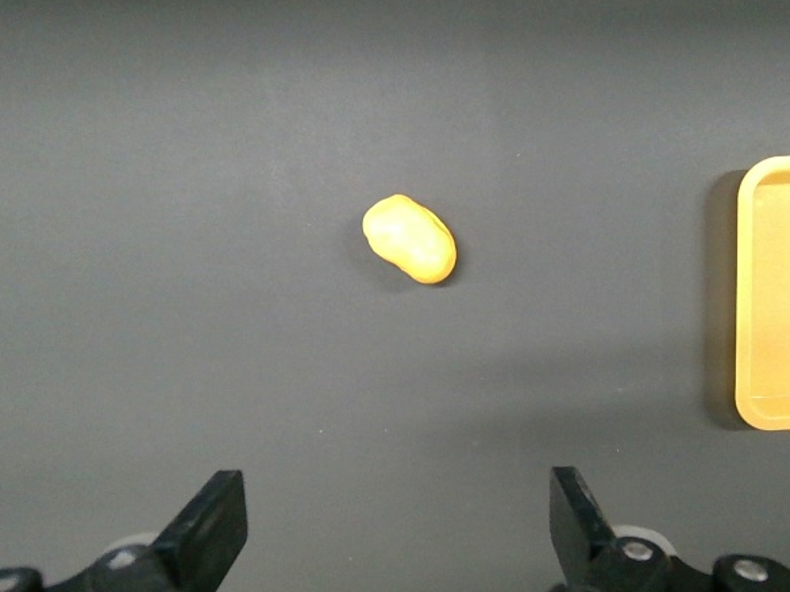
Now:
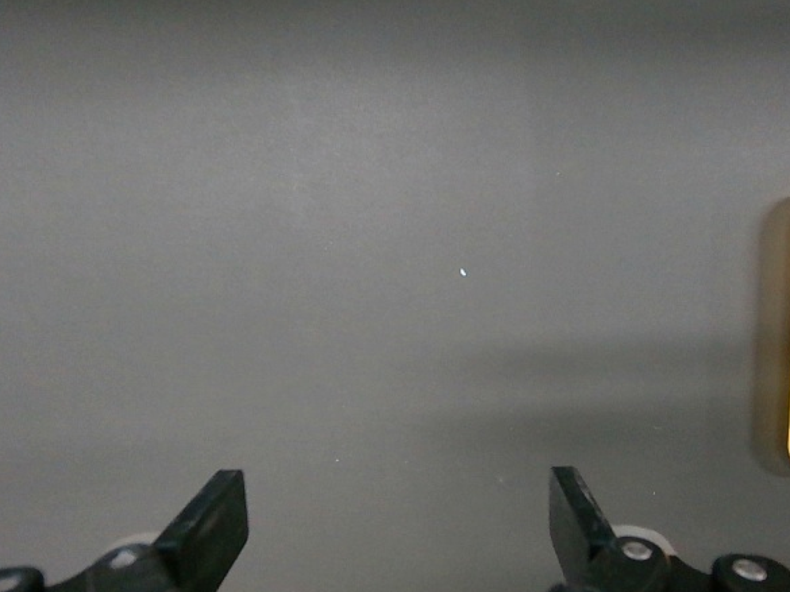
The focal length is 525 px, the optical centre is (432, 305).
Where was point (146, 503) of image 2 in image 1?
[137, 481]
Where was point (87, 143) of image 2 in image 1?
[71, 135]
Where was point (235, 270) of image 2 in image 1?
[218, 253]
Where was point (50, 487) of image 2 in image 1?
[42, 469]
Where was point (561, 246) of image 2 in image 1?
[523, 222]
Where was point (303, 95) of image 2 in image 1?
[278, 85]
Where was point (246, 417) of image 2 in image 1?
[232, 393]
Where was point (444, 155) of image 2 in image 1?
[413, 140]
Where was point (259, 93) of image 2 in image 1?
[237, 85]
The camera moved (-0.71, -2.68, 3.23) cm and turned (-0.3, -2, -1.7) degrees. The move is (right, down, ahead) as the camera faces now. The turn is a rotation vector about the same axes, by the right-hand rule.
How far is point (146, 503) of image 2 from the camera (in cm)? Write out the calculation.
Same point in image 1: (137, 481)
Lens distortion: small
With the camera's turn undone = (137, 481) rotated by (0.3, 2, 1.7) degrees = (156, 466)
Parallax in y = 466 - 503 = -37 px
Pixels from centre = 466 - 305 = 161 px
Depth = (focal length × move down - pixels from centre × move ahead) / parallax = (525 × (-2.68) - 161 × 3.23) / (-37) = (-1407 - 520.03) / (-37) = -1927.03 / (-37) = 52.1 cm
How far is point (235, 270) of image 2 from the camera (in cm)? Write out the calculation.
Same point in image 1: (218, 253)
Lens distortion: small
With the camera's turn undone = (218, 253) rotated by (0.3, 2, 1.7) degrees = (241, 245)
Parallax in y = 245 - 270 = -25 px
Pixels from centre = 245 - 305 = -60 px
Depth = (focal length × move down - pixels from centre × move ahead) / parallax = (525 × (-2.68) - (-60) × 3.23) / (-25) = (-1407 - (-193.8)) / (-25) = -1213.2 / (-25) = 48.5 cm
